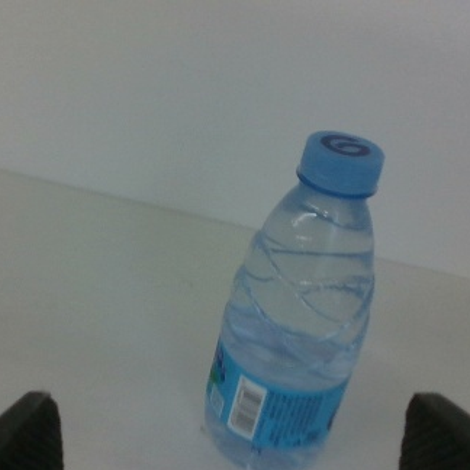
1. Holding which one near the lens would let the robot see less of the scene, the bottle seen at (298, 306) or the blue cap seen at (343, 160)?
the bottle
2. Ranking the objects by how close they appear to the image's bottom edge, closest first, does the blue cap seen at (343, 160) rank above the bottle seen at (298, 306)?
no
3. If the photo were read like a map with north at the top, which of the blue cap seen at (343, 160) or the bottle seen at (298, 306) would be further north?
the blue cap
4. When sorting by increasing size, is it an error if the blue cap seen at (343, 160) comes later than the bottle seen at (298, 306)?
yes
